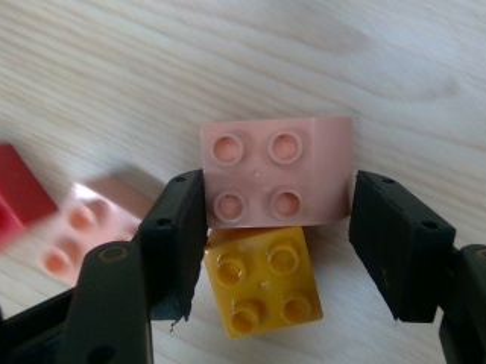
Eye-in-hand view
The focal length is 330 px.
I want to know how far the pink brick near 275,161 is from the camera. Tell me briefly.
Somewhere near 84 mm.
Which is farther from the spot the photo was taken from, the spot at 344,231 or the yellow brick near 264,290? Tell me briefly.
The farther one is the spot at 344,231.
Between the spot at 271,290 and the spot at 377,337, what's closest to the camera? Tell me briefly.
The spot at 271,290, it seems.
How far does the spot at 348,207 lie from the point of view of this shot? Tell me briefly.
93 mm or so.
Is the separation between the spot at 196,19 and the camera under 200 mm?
Yes
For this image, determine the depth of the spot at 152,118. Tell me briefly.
The camera is 115 mm from the spot at 152,118.
